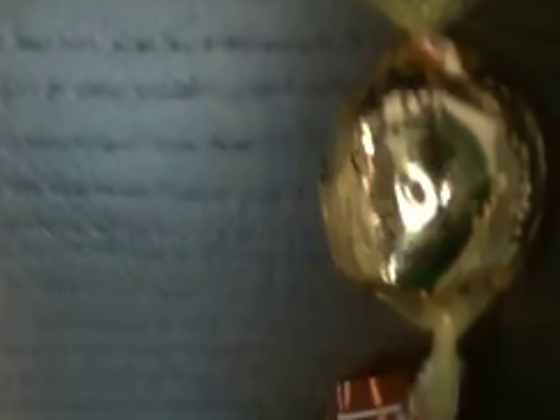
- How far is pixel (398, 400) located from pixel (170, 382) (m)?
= 0.028
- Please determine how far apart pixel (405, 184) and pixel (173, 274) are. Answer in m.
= 0.031
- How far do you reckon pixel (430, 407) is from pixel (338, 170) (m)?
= 0.028
